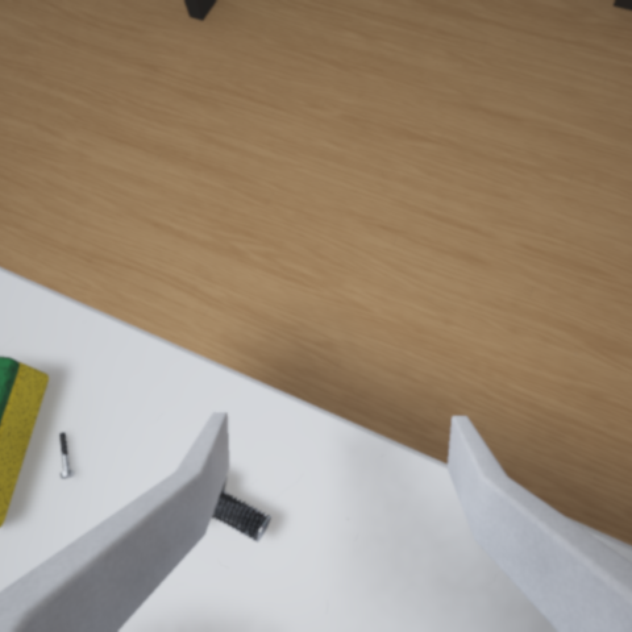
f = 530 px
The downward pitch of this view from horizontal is 69°.
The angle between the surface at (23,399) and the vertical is 0°.
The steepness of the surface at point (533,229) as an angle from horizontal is 0°.
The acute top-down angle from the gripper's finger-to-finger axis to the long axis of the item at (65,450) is 72°.
